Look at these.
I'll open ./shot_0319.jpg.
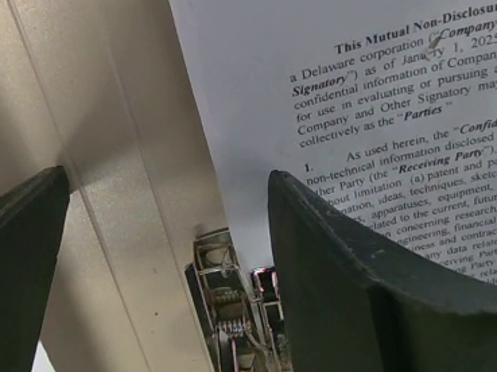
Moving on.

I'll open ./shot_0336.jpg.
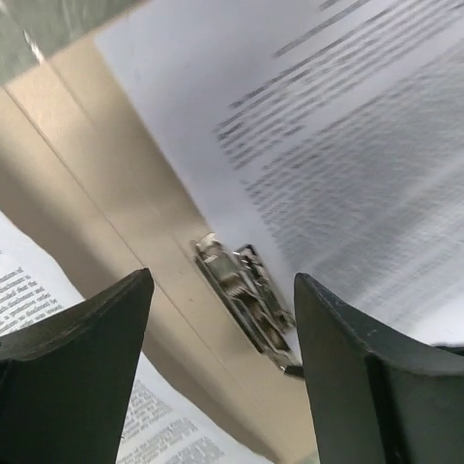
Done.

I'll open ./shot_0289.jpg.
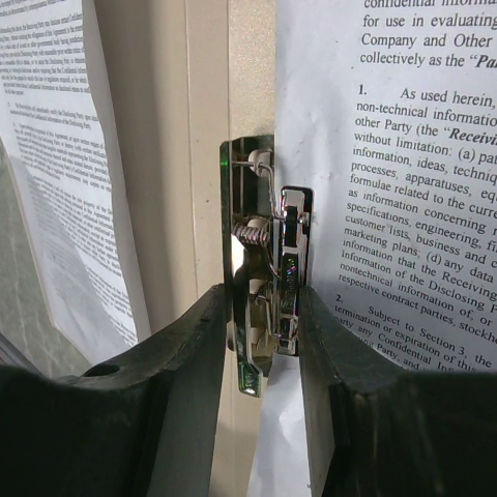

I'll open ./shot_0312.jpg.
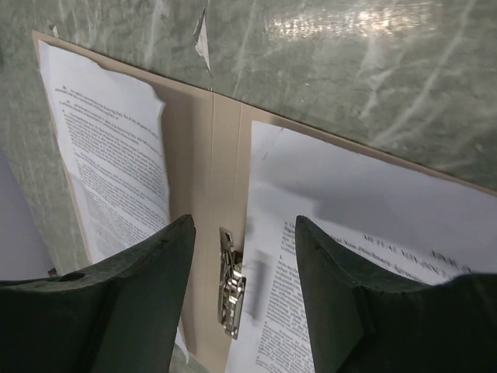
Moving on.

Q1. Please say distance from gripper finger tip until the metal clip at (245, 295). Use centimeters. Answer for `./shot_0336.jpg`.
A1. 7.0 cm

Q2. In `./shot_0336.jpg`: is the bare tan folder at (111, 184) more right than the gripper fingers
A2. no

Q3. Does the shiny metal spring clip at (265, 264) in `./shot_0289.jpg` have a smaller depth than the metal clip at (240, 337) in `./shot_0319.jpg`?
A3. yes

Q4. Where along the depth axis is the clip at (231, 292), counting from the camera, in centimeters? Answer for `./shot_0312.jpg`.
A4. 23.7 cm

